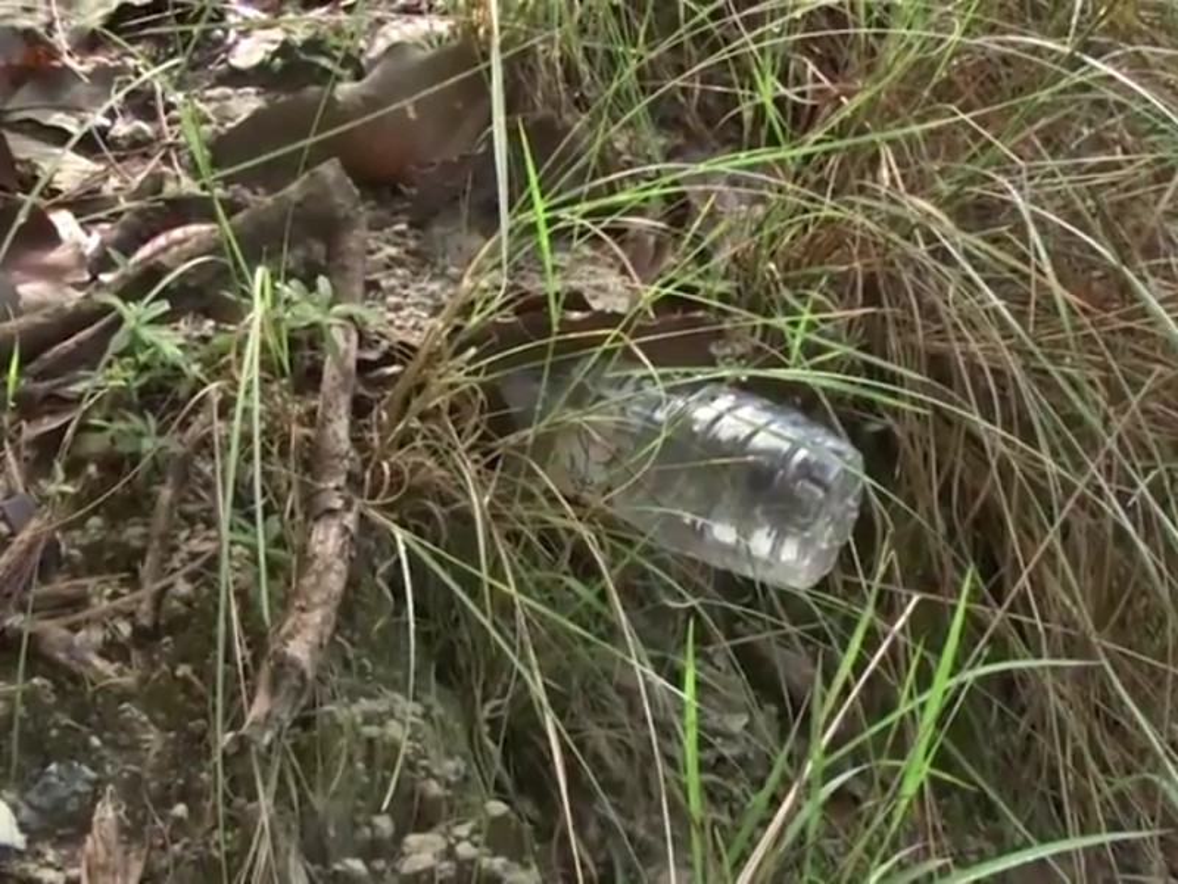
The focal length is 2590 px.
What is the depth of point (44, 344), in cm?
135.6
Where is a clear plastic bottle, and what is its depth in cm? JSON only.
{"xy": [697, 467], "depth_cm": 144.1}
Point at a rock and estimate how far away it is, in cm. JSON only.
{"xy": [59, 797], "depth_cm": 125.1}
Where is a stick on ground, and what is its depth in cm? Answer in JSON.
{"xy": [323, 509], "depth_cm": 132.4}
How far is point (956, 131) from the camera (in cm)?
151.4
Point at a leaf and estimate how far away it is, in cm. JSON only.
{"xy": [365, 121], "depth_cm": 147.6}
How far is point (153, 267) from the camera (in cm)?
139.4
